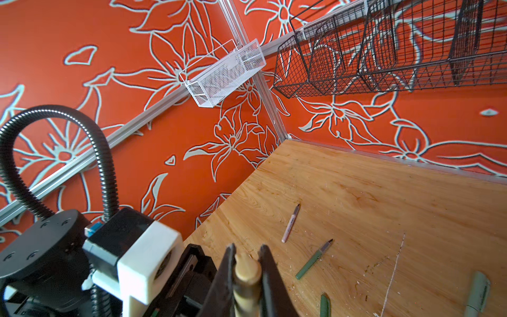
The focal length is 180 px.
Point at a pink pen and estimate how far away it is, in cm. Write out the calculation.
Location: (296, 210)
Opposite edges: (283, 242), (299, 203)
Apparent size = √((299 − 283)² + (242 − 203)²) = 42 px
Real size ≈ 12.0 cm
Distance = focal length × real size / apparent size = 180 × 12.0 / 42 = 51.4 cm
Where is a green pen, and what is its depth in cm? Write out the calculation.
Location: (326, 246)
Opposite edges: (296, 278), (332, 238)
Apparent size = √((332 − 296)² + (278 − 238)²) = 54 px
Real size ≈ 12.2 cm
Distance = focal length × real size / apparent size = 180 × 12.2 / 54 = 40.7 cm
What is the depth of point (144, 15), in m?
0.545
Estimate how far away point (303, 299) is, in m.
0.378
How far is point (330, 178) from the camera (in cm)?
57.7
